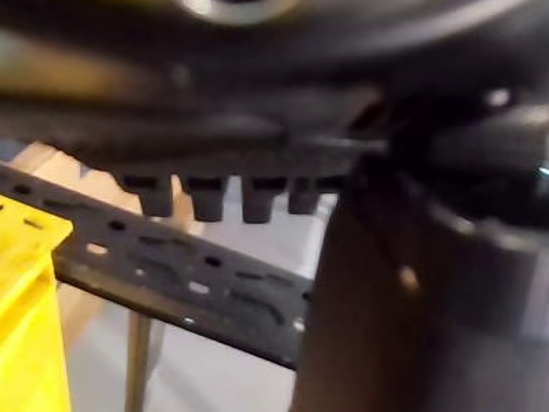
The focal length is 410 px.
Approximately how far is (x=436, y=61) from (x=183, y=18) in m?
0.028

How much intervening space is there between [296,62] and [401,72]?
0.040ft

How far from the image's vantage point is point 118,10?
43 mm

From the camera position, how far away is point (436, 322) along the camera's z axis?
0.047 metres

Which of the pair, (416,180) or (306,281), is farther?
(306,281)

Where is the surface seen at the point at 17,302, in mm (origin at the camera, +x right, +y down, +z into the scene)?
(-116, 43, 176)

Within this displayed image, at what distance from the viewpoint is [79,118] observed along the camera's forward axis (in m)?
0.051

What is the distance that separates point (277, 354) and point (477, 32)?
0.569 feet

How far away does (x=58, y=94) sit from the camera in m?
0.048

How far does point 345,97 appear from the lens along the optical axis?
0.052 metres

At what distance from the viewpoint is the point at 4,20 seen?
0.043 meters

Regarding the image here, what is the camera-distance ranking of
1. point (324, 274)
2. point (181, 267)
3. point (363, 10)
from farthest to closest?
point (181, 267), point (324, 274), point (363, 10)

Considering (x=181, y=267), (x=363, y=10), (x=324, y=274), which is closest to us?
(x=363, y=10)

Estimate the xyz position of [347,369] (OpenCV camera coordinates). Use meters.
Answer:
(0.011, 0.024, 0.058)

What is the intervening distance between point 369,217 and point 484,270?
1.7 centimetres

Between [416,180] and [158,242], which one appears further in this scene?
[158,242]

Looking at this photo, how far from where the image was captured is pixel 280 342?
0.640 ft

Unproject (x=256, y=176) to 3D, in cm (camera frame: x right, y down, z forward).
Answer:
(-0.3, -0.5, 6.8)

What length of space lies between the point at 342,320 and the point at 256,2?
1.67 inches

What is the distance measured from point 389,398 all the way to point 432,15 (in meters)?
0.044

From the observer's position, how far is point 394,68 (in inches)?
1.93

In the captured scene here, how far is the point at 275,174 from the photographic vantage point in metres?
0.067

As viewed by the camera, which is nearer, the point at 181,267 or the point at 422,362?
the point at 422,362
